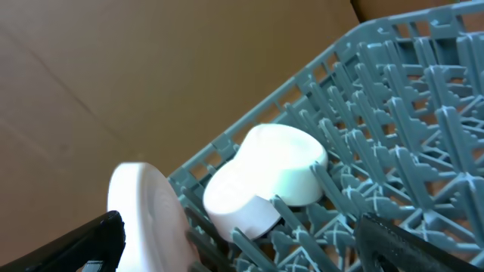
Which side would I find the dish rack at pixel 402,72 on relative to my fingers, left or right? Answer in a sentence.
The dish rack at pixel 402,72 lies to the gripper's right.
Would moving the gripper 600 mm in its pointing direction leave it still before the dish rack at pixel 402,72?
no
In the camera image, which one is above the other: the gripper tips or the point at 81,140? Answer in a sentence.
The point at 81,140 appears above the gripper tips in the camera image.
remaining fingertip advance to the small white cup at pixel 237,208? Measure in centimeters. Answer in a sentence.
In the pointing direction, the distance still to close between the jaws and the small white cup at pixel 237,208 is 14.2 cm.
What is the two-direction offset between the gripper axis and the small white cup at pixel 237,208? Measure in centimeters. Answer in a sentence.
To center the small white cup at pixel 237,208 on the tool axis, the gripper moves 0.3 cm left and 11.7 cm down.
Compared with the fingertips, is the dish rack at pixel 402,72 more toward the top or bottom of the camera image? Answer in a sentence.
The dish rack at pixel 402,72 is closer to the top edge than the fingertips.
